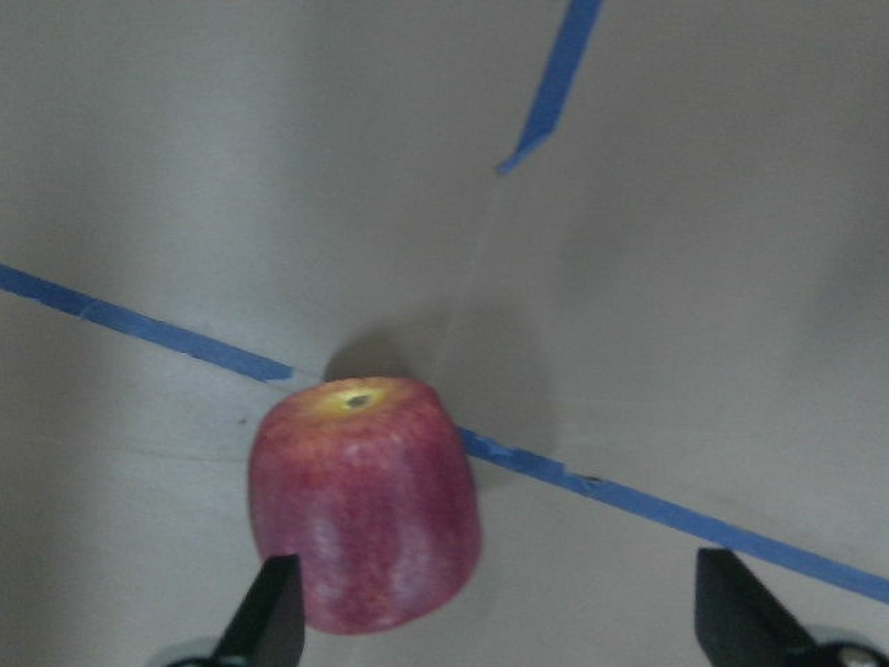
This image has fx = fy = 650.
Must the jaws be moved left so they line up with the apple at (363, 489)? Yes
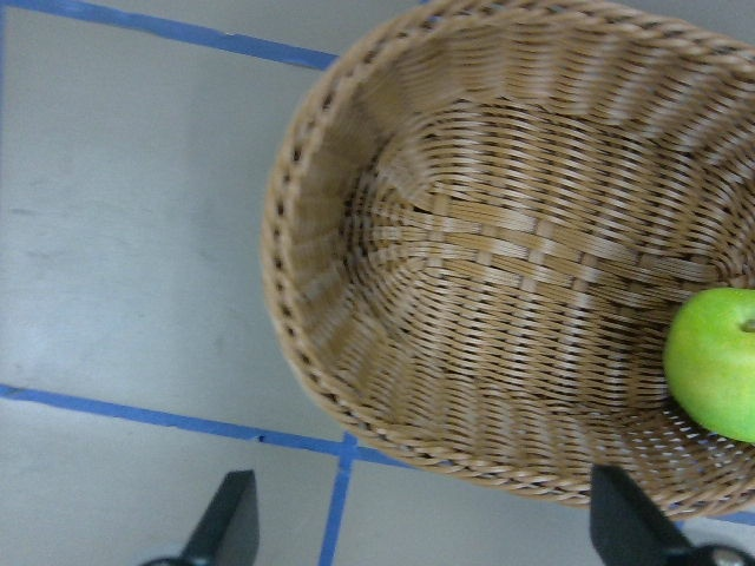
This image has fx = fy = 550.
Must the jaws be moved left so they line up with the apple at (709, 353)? No
